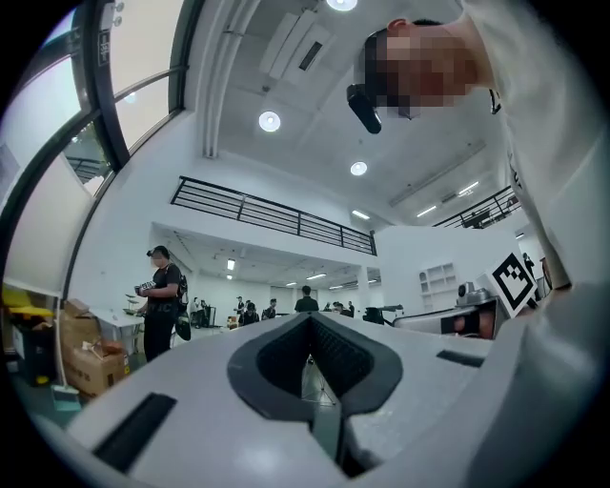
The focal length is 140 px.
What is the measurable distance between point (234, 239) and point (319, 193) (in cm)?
351.8

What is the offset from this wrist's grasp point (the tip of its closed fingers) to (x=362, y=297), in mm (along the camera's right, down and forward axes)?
(1799, 1699, 4091)

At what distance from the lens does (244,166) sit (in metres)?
3.906

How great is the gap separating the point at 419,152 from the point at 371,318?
6.024 meters

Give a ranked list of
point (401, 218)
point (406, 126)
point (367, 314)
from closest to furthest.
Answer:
point (367, 314) → point (406, 126) → point (401, 218)

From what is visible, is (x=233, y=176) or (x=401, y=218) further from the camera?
(x=401, y=218)

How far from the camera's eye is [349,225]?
5225 millimetres

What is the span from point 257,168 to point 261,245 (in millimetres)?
2654

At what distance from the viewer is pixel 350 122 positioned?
352.6 centimetres

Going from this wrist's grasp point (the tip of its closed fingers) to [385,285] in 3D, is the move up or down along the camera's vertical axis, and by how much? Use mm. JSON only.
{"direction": "down", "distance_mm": 1415}

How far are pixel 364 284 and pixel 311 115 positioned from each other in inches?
213.86

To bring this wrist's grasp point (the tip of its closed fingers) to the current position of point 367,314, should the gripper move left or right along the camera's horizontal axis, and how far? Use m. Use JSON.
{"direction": "right", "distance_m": 1.123}

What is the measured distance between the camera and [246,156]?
3797 millimetres

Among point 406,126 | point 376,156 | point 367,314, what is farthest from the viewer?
point 376,156

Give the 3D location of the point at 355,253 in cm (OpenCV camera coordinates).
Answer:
(164.1, 34.4, 450.8)

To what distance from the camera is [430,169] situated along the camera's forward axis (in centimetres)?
465.9

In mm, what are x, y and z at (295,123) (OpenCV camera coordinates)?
(-288, -3650, 3660)

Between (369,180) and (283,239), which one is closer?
(283,239)

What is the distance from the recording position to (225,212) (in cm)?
310.5

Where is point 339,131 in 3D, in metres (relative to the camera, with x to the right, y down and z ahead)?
(1.087, -3.528, 3.817)

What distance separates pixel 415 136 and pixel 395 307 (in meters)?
5.564

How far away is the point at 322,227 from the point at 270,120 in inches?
128.82

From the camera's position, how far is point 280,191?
13.816 ft

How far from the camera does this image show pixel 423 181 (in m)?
5.326

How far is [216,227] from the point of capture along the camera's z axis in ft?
8.858

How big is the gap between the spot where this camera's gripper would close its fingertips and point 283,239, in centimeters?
331.1
